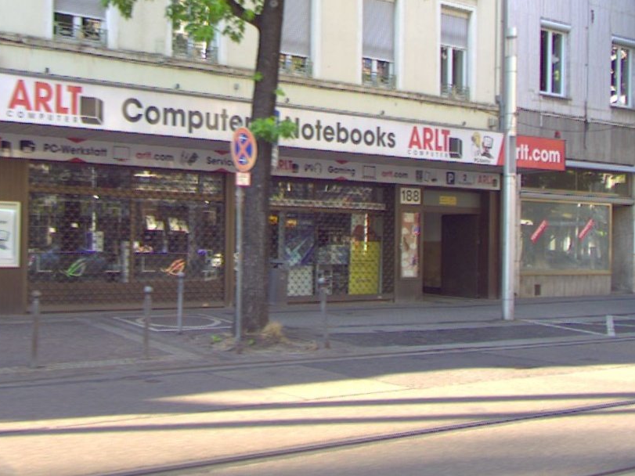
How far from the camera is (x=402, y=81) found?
19.7 metres

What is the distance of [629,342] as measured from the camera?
13.9 meters

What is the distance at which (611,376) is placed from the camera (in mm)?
9997

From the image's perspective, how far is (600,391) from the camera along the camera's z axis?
353 inches

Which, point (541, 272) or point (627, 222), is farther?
point (627, 222)

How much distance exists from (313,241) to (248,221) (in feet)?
33.5

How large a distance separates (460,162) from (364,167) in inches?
85.7

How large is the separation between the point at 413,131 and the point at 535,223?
7284 mm

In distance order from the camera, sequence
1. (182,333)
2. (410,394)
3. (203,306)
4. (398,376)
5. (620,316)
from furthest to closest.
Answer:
1. (620,316)
2. (203,306)
3. (182,333)
4. (398,376)
5. (410,394)

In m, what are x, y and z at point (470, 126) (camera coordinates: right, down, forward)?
(3.90, -2.81, 21.27)

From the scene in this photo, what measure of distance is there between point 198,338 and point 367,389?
4357 millimetres

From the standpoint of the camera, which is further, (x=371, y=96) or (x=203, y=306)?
(x=371, y=96)

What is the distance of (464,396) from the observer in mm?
8450

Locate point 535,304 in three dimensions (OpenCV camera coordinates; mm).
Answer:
(5287, 1580, 20465)

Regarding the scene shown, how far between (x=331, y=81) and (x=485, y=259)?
664 cm

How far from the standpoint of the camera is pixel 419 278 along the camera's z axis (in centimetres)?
2344

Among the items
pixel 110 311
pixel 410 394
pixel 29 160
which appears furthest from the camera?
pixel 110 311

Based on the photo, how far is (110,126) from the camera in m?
12.7

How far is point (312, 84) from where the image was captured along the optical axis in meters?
17.8

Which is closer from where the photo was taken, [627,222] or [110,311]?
[110,311]

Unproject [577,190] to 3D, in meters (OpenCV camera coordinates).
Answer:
(7.44, -1.32, 24.27)

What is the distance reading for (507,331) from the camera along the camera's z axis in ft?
49.2

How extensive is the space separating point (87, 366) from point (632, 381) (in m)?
6.49
